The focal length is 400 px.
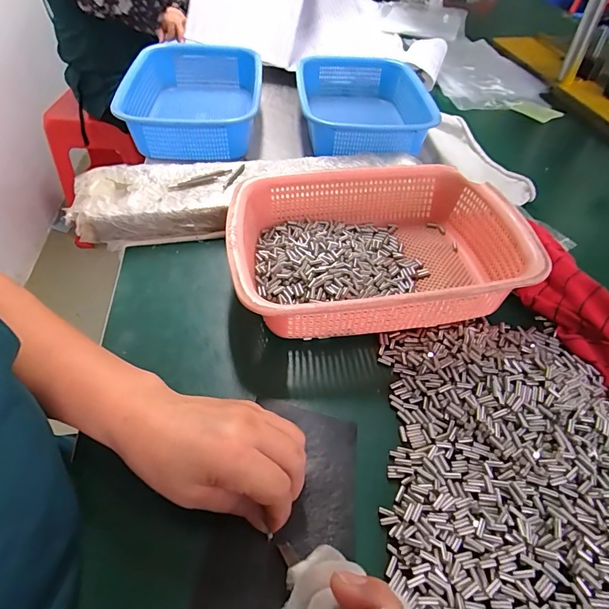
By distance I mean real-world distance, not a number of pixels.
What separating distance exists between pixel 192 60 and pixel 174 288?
0.539 meters

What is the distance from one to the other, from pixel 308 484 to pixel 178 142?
1.642 feet

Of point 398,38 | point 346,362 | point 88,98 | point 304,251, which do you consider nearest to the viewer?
point 346,362

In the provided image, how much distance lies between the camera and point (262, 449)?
10.33 inches

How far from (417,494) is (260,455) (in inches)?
4.99

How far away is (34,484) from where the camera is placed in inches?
7.89

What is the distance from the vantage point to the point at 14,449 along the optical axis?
199 mm

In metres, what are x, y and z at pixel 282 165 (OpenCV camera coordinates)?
(-0.030, -0.191, 0.553)

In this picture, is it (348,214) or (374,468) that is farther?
(348,214)

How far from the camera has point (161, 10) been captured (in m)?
0.797

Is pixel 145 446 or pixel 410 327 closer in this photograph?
pixel 145 446

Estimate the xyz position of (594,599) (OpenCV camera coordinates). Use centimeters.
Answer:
(19.0, 19.3, 26.3)

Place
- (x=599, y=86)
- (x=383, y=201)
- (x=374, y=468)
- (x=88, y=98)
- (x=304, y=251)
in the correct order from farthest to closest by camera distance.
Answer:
1. (x=88, y=98)
2. (x=599, y=86)
3. (x=383, y=201)
4. (x=304, y=251)
5. (x=374, y=468)

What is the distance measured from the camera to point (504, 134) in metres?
0.803

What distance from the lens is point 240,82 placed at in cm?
75.2

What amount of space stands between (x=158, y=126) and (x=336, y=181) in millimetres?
274

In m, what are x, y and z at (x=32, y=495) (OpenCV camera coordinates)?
(-0.133, 0.093, 0.196)

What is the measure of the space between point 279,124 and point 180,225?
0.347 meters

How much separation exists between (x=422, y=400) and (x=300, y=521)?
0.478 feet

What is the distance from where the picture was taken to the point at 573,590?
26.6cm

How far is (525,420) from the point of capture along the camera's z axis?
334 millimetres

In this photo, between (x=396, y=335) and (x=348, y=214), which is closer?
(x=396, y=335)

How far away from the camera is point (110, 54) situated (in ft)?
3.506
